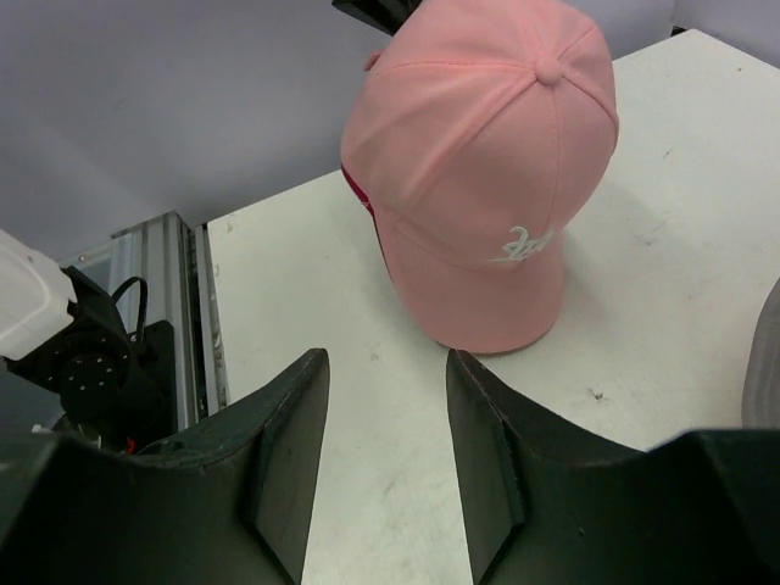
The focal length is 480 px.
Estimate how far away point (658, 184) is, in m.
0.484
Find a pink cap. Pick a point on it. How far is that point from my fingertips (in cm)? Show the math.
Where the fingertips would meet: at (378, 351), depth ≈ 14.9 cm
Pink cap: at (480, 139), depth ≈ 25.4 cm
Forward = object depth − fingertip depth = 25.4 − 14.9 = 10.5 cm
Right of the fingertips ≈ 5.2 cm
Down from the fingertips ≈ -9.9 cm
Total distance = √(forward² + right² + down²) = √(10.5² + 5.2² + (-9.9)²) = 15.3 cm
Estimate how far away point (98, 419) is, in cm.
37.7
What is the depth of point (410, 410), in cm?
39.4
